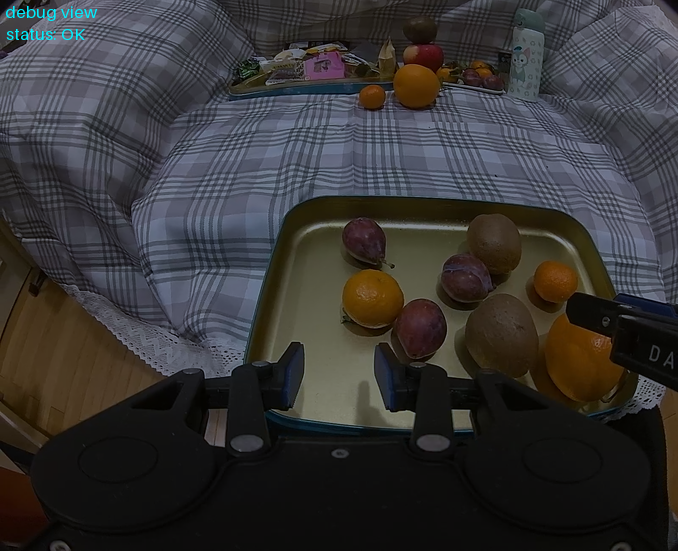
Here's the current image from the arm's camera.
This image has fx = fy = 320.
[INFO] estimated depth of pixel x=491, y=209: 28cm
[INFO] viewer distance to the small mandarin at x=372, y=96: 40cm
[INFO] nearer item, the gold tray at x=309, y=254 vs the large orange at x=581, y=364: The large orange
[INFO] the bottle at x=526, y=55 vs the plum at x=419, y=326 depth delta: 19cm
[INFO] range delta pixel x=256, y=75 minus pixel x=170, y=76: 10cm
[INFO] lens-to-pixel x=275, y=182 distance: 33cm
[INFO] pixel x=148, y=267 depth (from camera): 32cm
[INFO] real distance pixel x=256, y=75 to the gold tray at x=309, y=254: 39cm
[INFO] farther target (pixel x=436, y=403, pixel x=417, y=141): Pixel x=417, y=141
